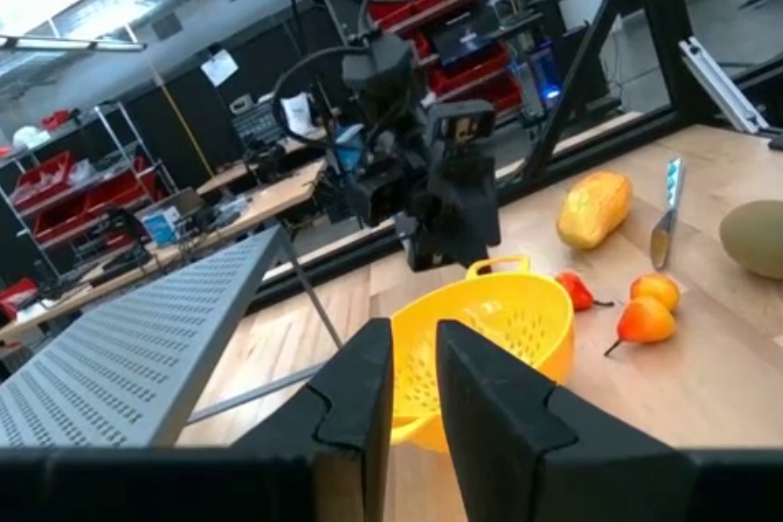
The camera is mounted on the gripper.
How much approach distance remains between the fingertips and the olive-green oval fruit near (780, 240)?
Answer: approximately 0.233 m
Left or right of the gripper: the olive-green oval fruit near (780, 240)?
Answer: right
Report fingertip-to-yellow colander near (512, 304) range.
Answer: approximately 0.296 m
